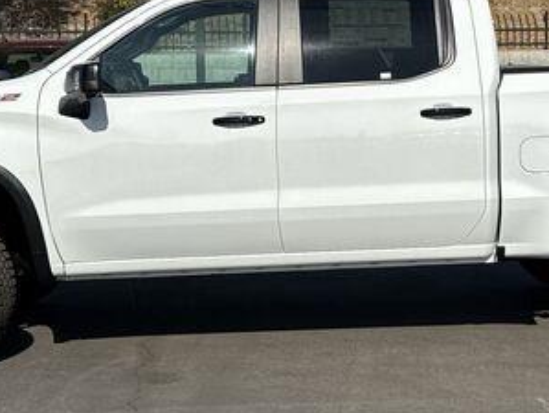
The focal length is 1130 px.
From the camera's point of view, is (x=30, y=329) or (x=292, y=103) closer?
(x=292, y=103)

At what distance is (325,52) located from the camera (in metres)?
6.12

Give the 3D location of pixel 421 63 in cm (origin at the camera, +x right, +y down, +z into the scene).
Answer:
(80, -78, 613)

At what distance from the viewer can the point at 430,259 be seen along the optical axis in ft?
20.4

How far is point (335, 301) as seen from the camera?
25.3ft

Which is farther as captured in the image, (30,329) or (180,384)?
(30,329)

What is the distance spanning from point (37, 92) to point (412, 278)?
3.52 meters

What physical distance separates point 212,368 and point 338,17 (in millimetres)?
2039

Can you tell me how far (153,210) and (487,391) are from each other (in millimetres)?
1969

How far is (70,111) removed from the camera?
19.5ft

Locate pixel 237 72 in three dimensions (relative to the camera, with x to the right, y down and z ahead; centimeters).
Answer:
(-20, -73, 609)

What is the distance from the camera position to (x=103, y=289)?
8.27 m

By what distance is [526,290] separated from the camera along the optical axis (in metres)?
7.93

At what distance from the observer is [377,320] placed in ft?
23.5

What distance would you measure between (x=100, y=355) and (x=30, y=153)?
126 cm

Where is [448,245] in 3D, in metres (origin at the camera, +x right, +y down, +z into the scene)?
(0.96, 0.21, 6.19)

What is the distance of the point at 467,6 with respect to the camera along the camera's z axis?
245 inches

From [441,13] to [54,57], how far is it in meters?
2.15

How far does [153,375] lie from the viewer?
6061mm

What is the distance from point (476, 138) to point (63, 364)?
2.59 metres
